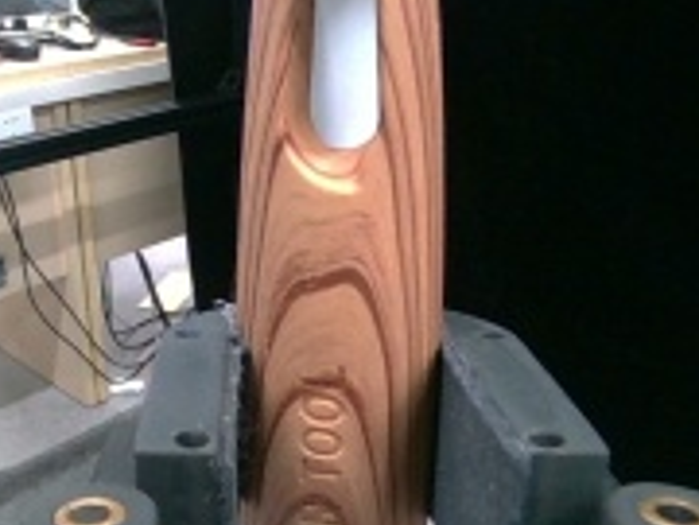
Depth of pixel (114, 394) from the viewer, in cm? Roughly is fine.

Close to 184 centimetres.

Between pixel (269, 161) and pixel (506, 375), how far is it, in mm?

35 millimetres or so.

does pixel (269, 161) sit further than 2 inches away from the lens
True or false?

True.

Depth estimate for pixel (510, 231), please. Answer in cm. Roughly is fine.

I'd estimate 123 centimetres.

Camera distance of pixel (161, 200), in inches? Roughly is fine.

Pixel (161, 200) sits about 70 inches away.

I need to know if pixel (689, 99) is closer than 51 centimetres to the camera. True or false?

False.

